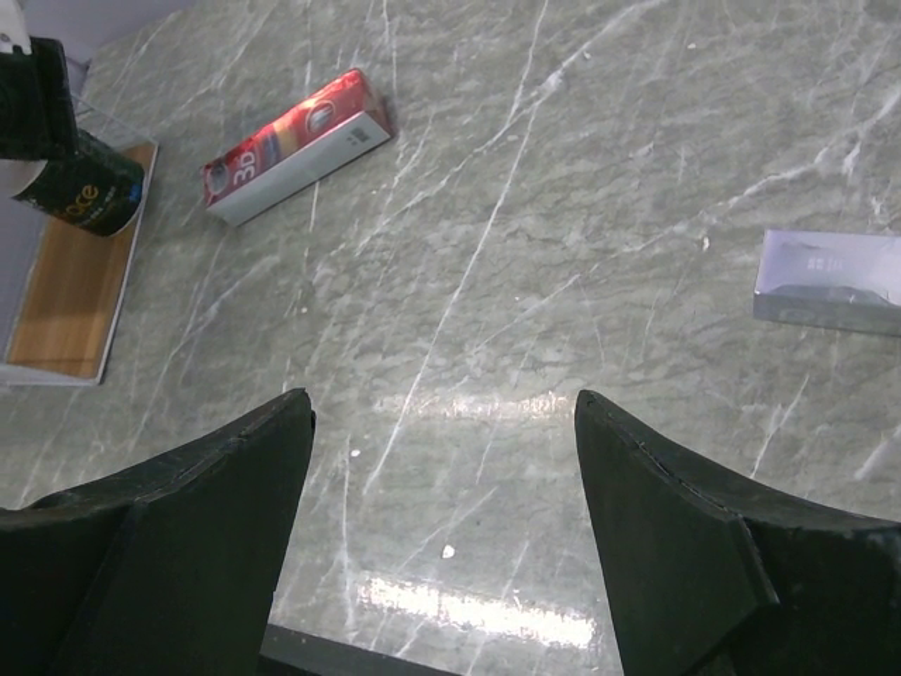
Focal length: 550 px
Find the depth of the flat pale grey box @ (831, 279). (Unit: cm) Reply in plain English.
Along the camera's viewing axis, the flat pale grey box @ (831, 279) is 27.5 centimeters out.
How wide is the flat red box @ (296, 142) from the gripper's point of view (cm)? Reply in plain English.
Edge to edge, the flat red box @ (296, 142) spans 6.8 centimeters.
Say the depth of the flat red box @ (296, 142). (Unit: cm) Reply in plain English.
Along the camera's viewing axis, the flat red box @ (296, 142) is 49.8 centimeters out.
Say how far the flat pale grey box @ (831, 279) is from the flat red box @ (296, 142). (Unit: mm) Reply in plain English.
The Euclidean distance from the flat pale grey box @ (831, 279) to the flat red box @ (296, 142) measures 428 millimeters.
